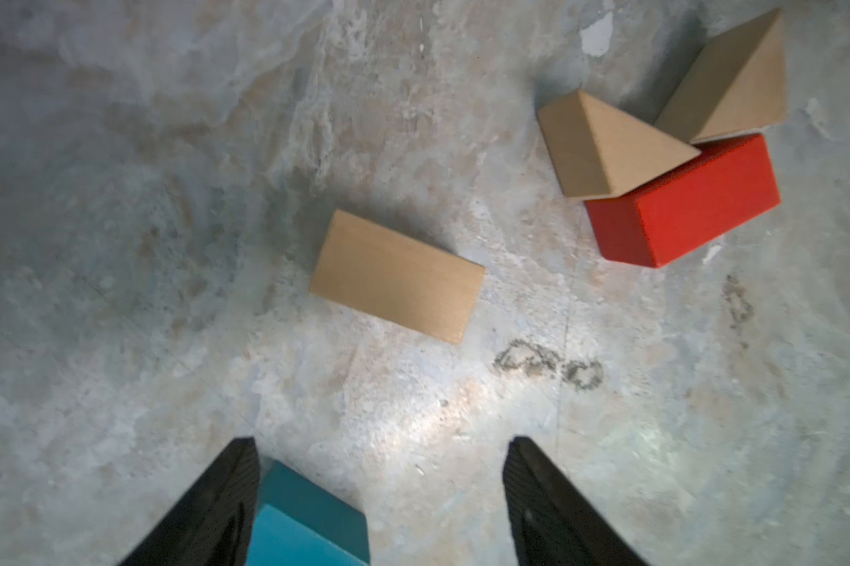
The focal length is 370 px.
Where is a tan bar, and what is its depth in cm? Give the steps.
Position in the image: (396, 277)
Edges: (320, 249), (473, 306)
Apparent span = √((473 - 320)² + (306 - 249)²) = 163 px
Real span ≈ 5.9 cm
Distance = focal length × real span / apparent span = 370 × 5.9 / 163 = 13.4 cm
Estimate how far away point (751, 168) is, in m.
0.145
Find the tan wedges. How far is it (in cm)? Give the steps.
Position in the image: (602, 153)
Edges: (603, 102), (637, 187)
Apparent span = √((637 - 603)² + (187 - 102)²) = 92 px
Real span ≈ 3.4 cm
Distance = focal length × real span / apparent span = 370 × 3.4 / 92 = 13.7 cm
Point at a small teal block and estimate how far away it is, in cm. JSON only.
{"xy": [309, 518], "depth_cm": 14.4}
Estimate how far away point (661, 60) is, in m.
0.164
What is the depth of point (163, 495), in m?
0.156
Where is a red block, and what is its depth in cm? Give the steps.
Position in the image: (686, 203)
Edges: (671, 171), (705, 243)
Apparent span = √((705 - 671)² + (243 - 171)²) = 80 px
Real span ≈ 3.1 cm
Distance = focal length × real span / apparent span = 370 × 3.1 / 80 = 14.3 cm
